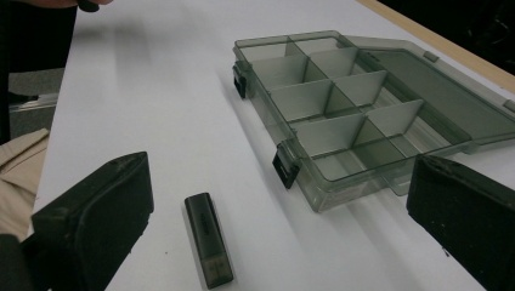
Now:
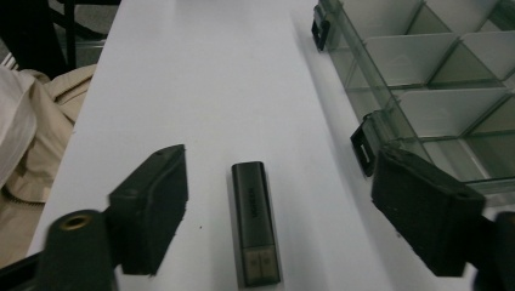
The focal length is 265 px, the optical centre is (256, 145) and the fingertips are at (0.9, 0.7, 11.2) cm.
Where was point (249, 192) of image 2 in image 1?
[201, 216]
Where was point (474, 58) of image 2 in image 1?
[343, 95]
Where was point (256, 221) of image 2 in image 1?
[209, 237]
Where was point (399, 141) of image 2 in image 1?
[299, 160]
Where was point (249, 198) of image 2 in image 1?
[201, 221]
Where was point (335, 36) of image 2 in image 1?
[252, 87]
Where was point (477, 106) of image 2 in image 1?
[350, 127]
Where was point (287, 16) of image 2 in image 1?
[213, 73]
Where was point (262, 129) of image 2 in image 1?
[205, 167]
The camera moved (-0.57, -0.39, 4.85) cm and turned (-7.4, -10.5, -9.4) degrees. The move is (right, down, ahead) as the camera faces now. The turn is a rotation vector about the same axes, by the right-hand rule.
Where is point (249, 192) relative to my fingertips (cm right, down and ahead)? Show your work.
In image 1: (201, 216)
Lens distortion: small
Without the rotation = (201, 216) rotated by (7.4, 10.5, 9.4) degrees = (243, 174)
Disparity in y = 174 − 192 = -18 px
Pixels from centre = 174 − 145 = 29 px
Depth = (focal length × move down − pixels from centre × move ahead) ÷ disparity = (265 × (-0.39) − 29 × 4.85) ÷ (-18) = (-103.35 − 140.65) ÷ (-18) = -244 ÷ (-18) = 13.6 cm
Right of the camera = (x − centre x) × depth ÷ focal length = (249 − 256) × 13.6 ÷ 265 = -0.4 cm
Down from the camera = (y − centre y) × depth ÷ focal length = (192 − 145) × 13.6 ÷ 265 = 2.4 cm
From the fingertips = (right, down, depth) − fingertips = (-0.4, 2.4, 13.6) − (0.9, 0.7, 11.2) = (-1.3, 1.7, 2.4) cm
Is that point where the fingertips would close? no
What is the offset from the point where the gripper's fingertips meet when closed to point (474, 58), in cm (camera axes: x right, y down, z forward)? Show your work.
In image 1: (343, 95)
Lens distortion: small
Without the rotation = (343, 95) rotated by (7.4, 10.5, 9.4) degrees = (416, 74)
Disparity in x = 416 − 474 = -58 px
Pixels from centre = 416 − 256 = 160 px
Depth = (focal length × move right − pixels from centre × move ahead) ÷ disparity = (265 × (-0.57) − 160 × 4.85) ÷ (-58) = (-151.05 − 776) ÷ (-58) = -927.05 ÷ (-58) = 16.0 cm
Right of the camera = (x − centre x) × depth ÷ focal length = (474 − 256) × 16.0 ÷ 265 = 13.2 cm
Down from the camera = (y − centre y) × depth ÷ focal length = (58 − 145) × 16.0 ÷ 265 = -5.3 cm
From the fingertips = (right, down, depth) − fingertips = (13.2, -5.3, 16.0) − (0.9, 0.7, 11.2) = (12.3, -6.0, 4.8) cm
Is that point where the fingertips would close? no
